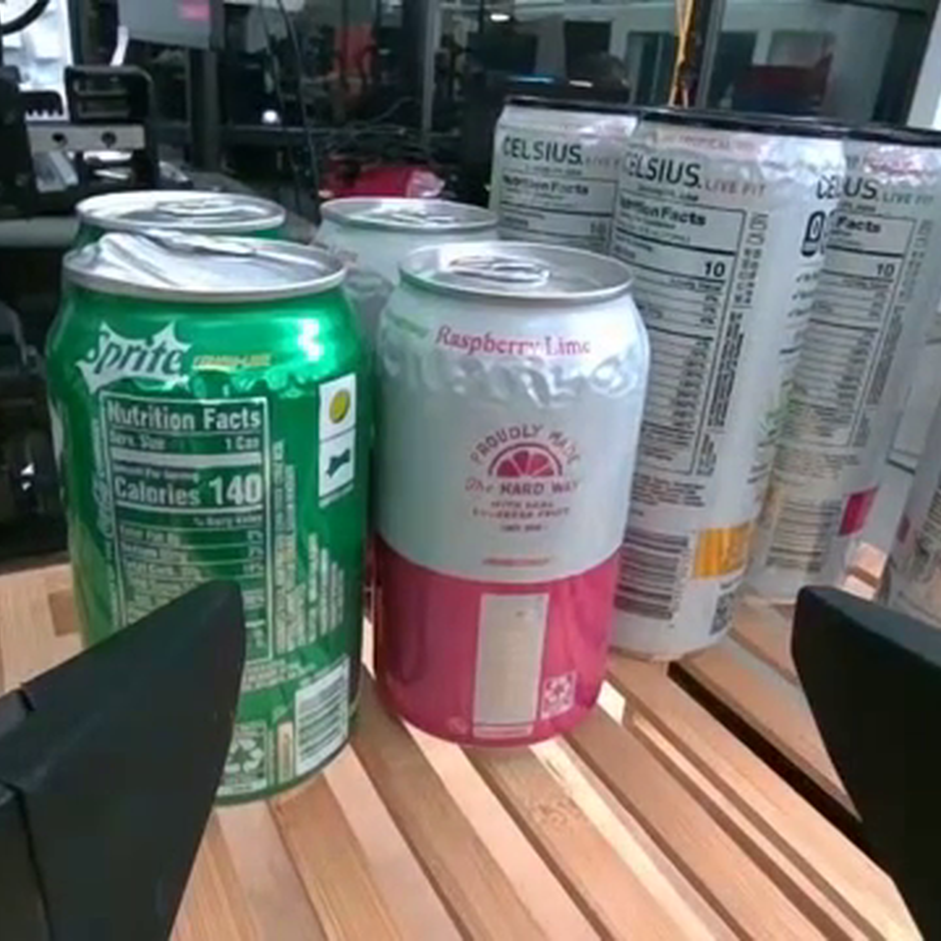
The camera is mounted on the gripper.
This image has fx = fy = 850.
Lining the jaws up with the pink-and-white can at column 511, row 325 requires a translation of 0.0 cm to the left and 2.3 cm up.
The forward offset of the green aluminium soda can at column 210, row 362 from the gripper's fingertips along the gripper's pointing direction is 5.2 cm.
